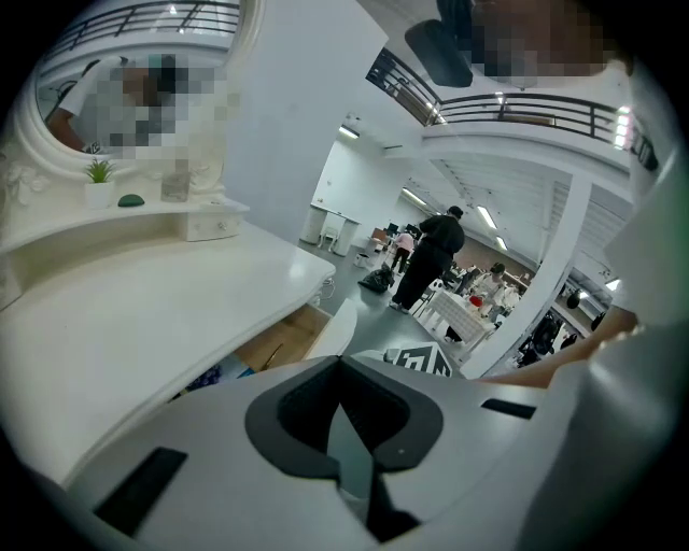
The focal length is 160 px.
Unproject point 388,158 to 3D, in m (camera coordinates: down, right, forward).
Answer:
(-2.691, 1.062, 3.166)

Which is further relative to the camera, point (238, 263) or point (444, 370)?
point (238, 263)

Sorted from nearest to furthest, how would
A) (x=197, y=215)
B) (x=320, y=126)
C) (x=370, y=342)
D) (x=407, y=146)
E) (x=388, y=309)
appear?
(x=197, y=215)
(x=320, y=126)
(x=370, y=342)
(x=388, y=309)
(x=407, y=146)

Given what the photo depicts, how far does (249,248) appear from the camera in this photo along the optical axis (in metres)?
0.395

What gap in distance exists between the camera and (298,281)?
35.1 centimetres

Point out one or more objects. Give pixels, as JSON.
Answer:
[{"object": "open drawer", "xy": [328, 335]}]

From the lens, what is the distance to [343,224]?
2.971m

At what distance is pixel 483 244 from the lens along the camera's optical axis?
13.420ft

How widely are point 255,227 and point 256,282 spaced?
0.362 meters

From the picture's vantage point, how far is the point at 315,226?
305.8 centimetres

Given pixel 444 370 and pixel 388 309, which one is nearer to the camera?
pixel 444 370

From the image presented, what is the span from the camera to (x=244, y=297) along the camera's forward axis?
245 millimetres

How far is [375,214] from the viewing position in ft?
12.318

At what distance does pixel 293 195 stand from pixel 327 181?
9.306 ft

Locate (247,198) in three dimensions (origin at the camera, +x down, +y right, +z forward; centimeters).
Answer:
(-32.3, -39.4, 58.3)

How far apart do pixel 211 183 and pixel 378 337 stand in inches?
64.82

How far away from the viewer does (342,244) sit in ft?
10.336

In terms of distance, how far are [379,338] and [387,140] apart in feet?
11.578
